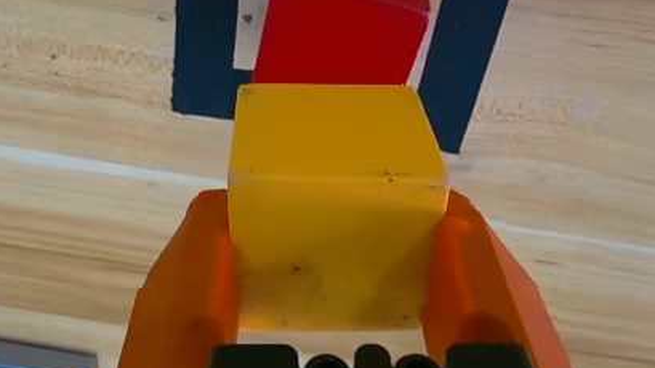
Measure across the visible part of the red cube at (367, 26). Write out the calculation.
Actual size ≈ 3.9 cm
Opposite edges: (268, 5), (423, 39)
Size in the image = √((423 - 268)² + (39 - 5)²) = 159 px
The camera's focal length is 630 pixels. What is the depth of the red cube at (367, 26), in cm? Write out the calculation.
Depth = focal length × actual size / size in the image = 630 × 3.9 / 159 = 15.5 cm
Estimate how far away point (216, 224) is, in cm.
12.6
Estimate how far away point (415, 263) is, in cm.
12.6
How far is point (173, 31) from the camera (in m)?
0.205
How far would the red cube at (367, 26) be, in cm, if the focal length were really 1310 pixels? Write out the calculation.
Depth = focal length × actual size / size in the image = 1310 × 3.9 / 159 = 32.1 cm
